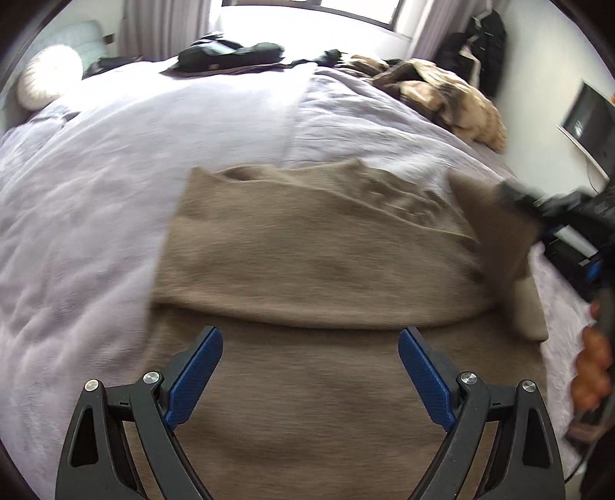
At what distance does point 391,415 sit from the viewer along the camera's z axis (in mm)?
132

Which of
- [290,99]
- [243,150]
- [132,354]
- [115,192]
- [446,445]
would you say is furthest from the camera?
[290,99]

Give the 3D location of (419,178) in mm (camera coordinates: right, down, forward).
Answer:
(157, -122, 302)

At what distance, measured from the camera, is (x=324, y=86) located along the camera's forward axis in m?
0.493

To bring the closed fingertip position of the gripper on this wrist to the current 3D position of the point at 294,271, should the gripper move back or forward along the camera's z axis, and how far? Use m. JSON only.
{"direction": "forward", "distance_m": 0.050}

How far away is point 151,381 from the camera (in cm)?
6.3

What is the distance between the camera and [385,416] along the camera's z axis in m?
0.131

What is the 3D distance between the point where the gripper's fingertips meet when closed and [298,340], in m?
0.029

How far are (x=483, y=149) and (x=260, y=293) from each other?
783mm

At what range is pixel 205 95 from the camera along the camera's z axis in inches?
13.02

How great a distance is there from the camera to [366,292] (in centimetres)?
18.5

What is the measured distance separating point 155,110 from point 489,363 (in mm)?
563

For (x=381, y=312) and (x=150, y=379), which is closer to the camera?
(x=150, y=379)

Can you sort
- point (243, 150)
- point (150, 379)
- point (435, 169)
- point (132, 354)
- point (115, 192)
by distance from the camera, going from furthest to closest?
point (435, 169)
point (243, 150)
point (115, 192)
point (132, 354)
point (150, 379)

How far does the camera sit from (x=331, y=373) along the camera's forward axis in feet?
0.474

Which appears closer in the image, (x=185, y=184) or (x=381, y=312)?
(x=381, y=312)

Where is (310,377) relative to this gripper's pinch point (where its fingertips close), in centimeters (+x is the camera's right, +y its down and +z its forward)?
(0.1, 3.8, 1.0)

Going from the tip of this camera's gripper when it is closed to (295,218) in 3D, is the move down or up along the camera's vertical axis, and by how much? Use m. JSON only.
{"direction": "up", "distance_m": 0.074}

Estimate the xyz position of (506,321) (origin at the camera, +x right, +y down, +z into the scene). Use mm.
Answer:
(226, 67, 199)

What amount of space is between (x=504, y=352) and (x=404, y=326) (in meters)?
0.139

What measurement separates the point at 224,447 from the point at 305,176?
0.833 feet

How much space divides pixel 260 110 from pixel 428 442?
1.570 feet

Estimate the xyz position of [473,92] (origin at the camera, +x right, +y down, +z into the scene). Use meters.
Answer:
(0.475, -0.495, 0.430)

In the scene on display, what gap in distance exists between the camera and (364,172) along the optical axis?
26.2 cm

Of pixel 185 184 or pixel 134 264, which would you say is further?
pixel 185 184

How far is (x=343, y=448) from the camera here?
0.378 ft

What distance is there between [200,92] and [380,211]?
15.97 inches
